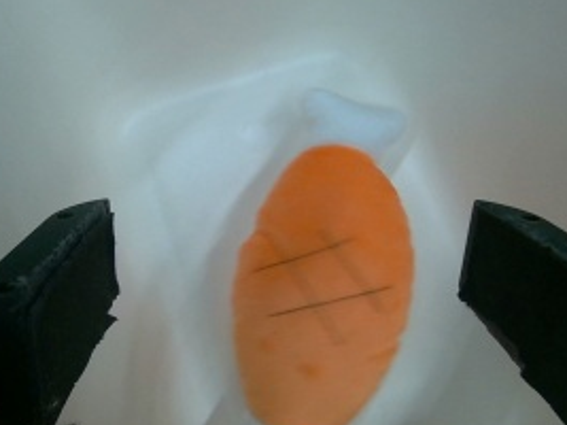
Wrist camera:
Tell me which of the point located at 489,71 and point 258,132 sits nearer to the lens. Tell me briefly.
=> The closer one is the point located at 489,71.
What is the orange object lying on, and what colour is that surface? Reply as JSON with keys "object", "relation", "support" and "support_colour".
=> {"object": "orange object", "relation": "on", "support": "smooth surface", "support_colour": "white"}
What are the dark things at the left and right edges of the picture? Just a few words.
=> The gripper's black fingers
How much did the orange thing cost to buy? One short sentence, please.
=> I can't tell its price from a photo.
